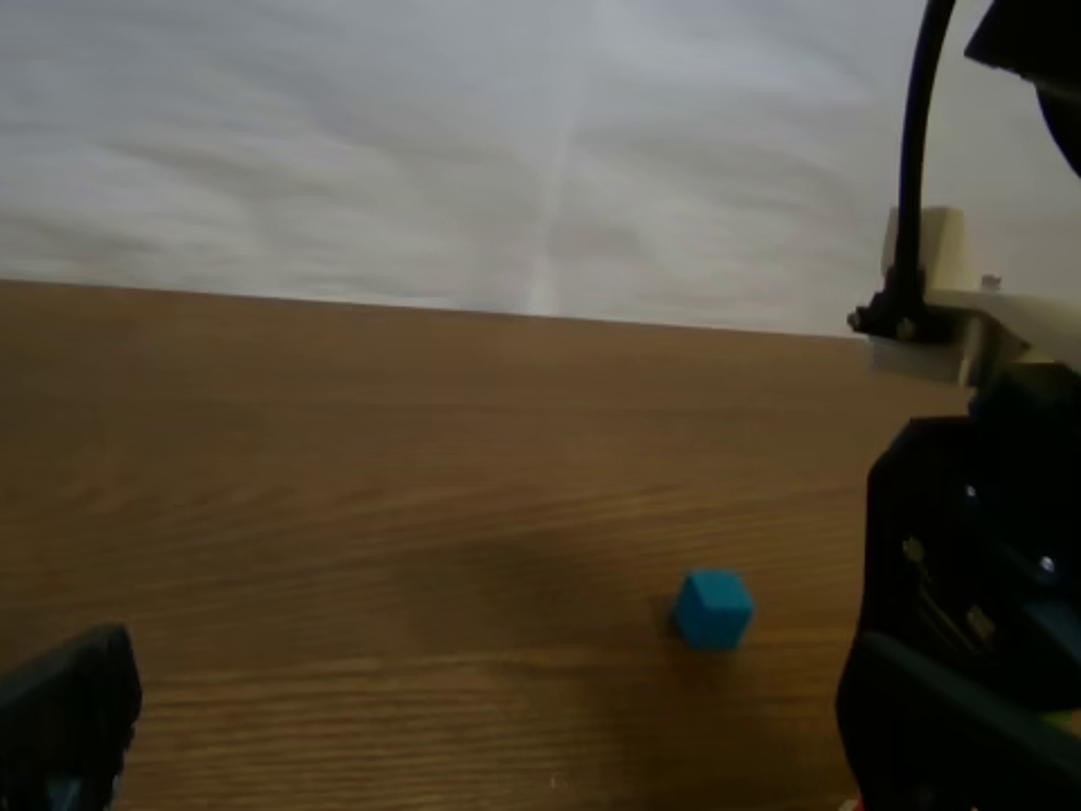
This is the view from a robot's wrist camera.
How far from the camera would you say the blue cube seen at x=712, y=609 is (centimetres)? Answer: 34.4 cm
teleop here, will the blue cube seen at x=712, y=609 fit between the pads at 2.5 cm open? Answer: No
